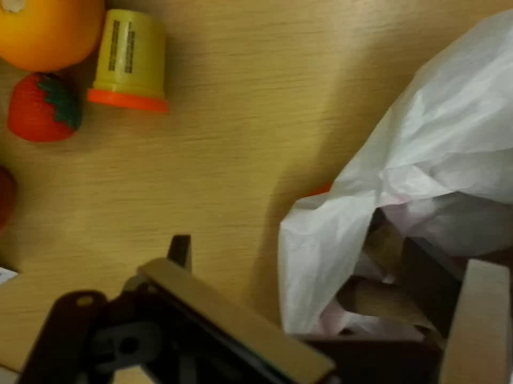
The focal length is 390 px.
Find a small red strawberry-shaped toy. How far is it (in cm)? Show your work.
Location: (45, 112)
Edge pixels: (44, 73), (44, 141)
Apparent size = 141 - 73 = 68 px
Physical size ≈ 4.3 cm
Depth = focal length * physical size / apparent size = 390 * 4.3 / 68 = 24.7 cm
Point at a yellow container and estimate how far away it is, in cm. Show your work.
Location: (130, 67)
Edge pixels: (99, 54), (164, 64)
Apparent size = sqrt((164 - 99)^2 + (64 - 54)^2) = 66 px
Physical size ≈ 3.8 cm
Depth = focal length * physical size / apparent size = 390 * 3.8 / 66 = 22.5 cm
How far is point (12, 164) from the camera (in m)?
0.301
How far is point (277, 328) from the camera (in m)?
0.087
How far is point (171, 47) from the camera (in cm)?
27.1
